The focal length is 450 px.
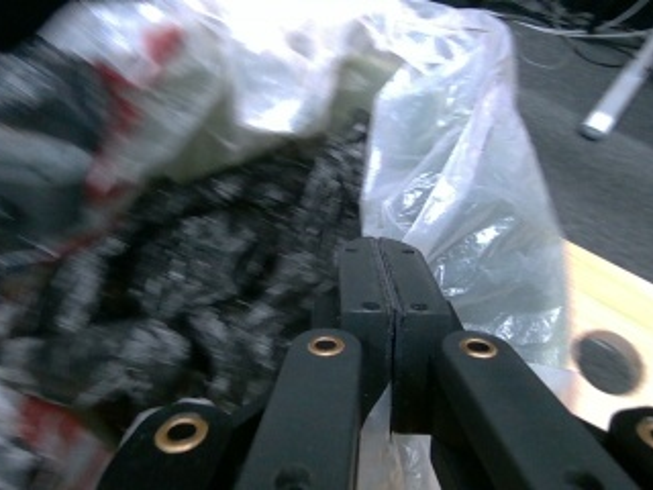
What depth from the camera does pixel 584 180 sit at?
1.23 meters

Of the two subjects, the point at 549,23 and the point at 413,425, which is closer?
the point at 413,425

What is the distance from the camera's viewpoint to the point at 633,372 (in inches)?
12.38

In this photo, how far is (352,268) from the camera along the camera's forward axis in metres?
0.10

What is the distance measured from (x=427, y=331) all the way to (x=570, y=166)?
1383mm

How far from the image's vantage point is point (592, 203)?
1.18m

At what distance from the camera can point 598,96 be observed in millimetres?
1411

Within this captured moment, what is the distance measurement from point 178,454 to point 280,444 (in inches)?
0.48

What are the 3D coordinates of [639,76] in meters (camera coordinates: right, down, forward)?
(1.019, -0.548, 1.403)

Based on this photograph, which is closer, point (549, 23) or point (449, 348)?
point (449, 348)

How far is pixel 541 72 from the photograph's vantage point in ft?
4.88

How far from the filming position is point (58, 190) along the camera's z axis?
4.78 inches

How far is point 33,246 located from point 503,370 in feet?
0.44

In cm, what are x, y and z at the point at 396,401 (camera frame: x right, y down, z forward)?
(1.3, 2.9, 8.1)

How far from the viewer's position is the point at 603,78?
1.46 meters

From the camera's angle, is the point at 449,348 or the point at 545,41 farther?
the point at 545,41

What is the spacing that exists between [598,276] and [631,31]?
5.323ft

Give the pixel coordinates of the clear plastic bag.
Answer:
[468,184]
